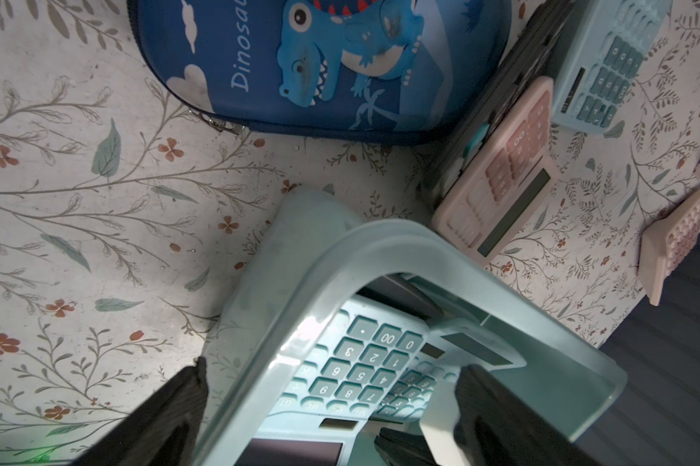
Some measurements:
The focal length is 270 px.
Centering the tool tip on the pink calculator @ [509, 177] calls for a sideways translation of 15 cm right.
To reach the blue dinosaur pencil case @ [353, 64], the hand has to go right.
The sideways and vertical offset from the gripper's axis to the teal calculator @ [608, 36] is 23 cm right and 12 cm up.
